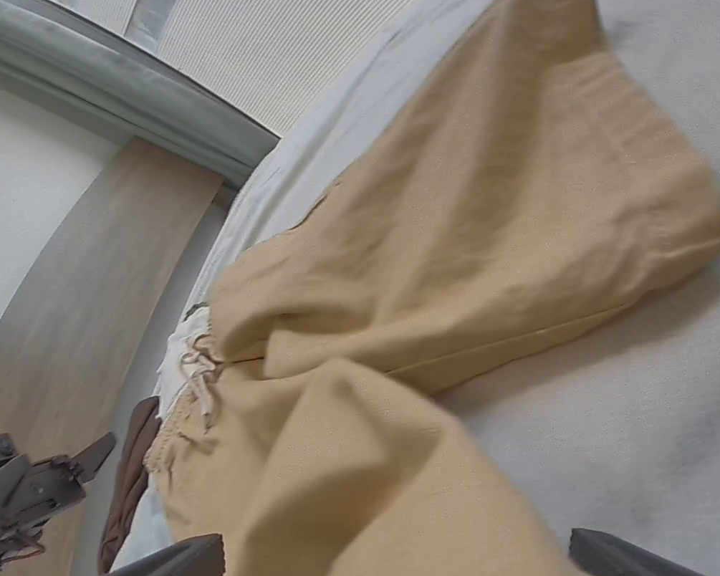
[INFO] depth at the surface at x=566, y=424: 92 millimeters
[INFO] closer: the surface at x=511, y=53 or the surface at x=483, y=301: the surface at x=483, y=301
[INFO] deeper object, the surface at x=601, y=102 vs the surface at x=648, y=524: the surface at x=601, y=102
